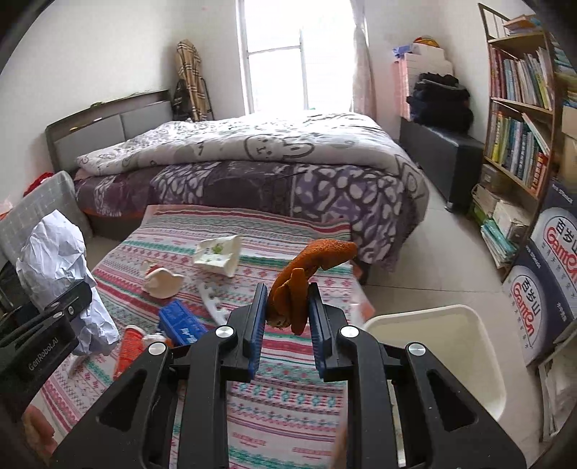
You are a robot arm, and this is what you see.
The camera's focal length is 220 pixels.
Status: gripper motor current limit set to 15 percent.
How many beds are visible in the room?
There is one bed visible in the room.
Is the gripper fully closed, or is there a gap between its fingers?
Partly open, with a gap
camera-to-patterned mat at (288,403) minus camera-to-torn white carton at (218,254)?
Just about -7.0 inches.
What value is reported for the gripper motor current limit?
The gripper motor current limit is reported as 15 percent.
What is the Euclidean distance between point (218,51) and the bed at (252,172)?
roughly 101.7 inches
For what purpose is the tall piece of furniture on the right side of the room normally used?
It is normally used for storing and displaying books.
